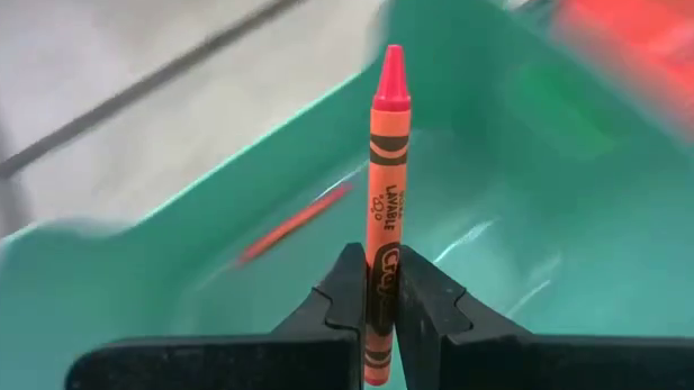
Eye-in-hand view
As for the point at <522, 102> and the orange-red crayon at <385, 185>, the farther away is the point at <522, 102>.
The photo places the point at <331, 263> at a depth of 247 millimeters.
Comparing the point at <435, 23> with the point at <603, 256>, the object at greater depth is the point at <603, 256>.
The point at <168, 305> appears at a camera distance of 235 millimeters.
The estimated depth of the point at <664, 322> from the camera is 217 millimeters.
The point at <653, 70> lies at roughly 240 millimeters from the camera.
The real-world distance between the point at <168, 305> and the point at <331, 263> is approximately 109 millimeters.
